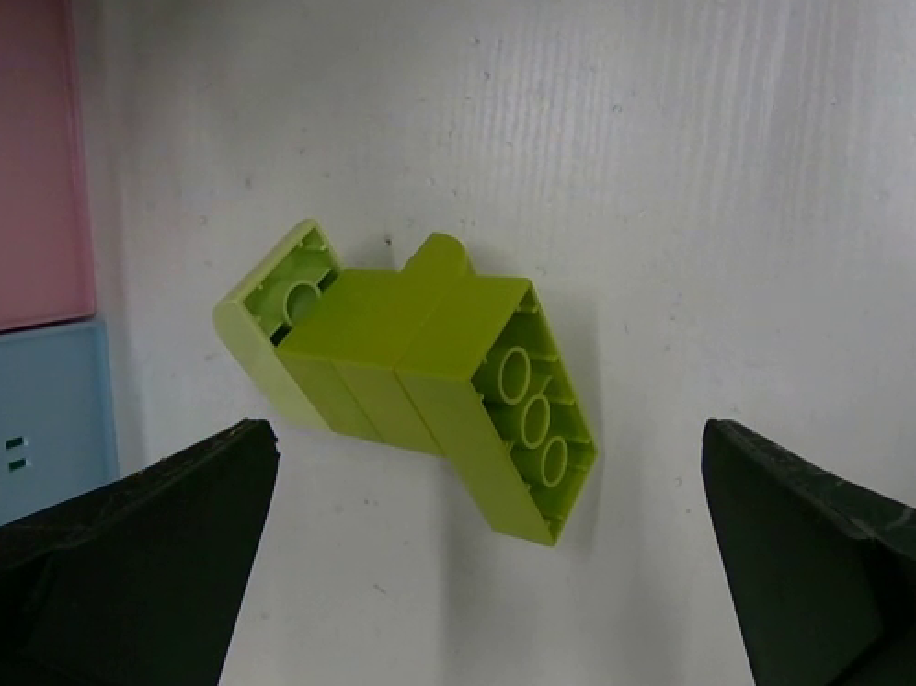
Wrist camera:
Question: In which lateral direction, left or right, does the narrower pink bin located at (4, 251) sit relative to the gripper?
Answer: Left

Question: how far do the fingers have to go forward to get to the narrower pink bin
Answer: 7.2 centimeters

